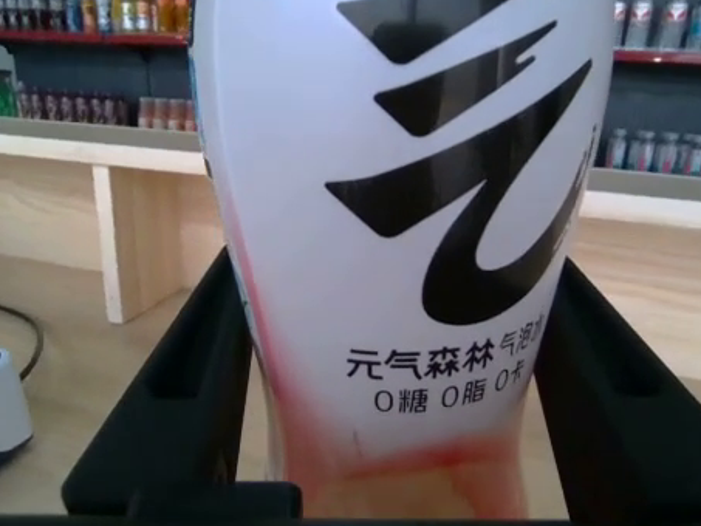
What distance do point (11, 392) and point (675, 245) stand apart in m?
0.49

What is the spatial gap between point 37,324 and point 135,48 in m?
2.04

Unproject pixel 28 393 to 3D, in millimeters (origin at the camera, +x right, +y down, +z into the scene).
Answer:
(-238, 97, 371)

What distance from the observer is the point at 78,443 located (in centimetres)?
32.5

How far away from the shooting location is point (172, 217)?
0.52m

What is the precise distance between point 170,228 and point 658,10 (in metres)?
1.64

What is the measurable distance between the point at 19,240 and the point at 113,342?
0.920 feet

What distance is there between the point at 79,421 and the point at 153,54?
2201 mm

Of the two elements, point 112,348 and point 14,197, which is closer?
point 112,348

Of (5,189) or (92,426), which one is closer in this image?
(92,426)

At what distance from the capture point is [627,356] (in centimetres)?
8.8

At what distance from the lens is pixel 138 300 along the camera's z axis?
1.601 feet

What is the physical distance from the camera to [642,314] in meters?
0.43

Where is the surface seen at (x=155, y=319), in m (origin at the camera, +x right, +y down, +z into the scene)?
(-0.188, 0.055, 0.485)

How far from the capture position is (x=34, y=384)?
382mm

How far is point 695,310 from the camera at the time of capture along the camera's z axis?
1.375ft

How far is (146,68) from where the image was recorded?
7.260 feet

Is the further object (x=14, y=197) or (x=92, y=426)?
(x=14, y=197)

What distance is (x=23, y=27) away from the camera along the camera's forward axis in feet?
6.70

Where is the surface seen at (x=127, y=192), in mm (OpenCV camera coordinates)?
(-202, -64, 456)

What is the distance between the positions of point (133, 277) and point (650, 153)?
1.59m
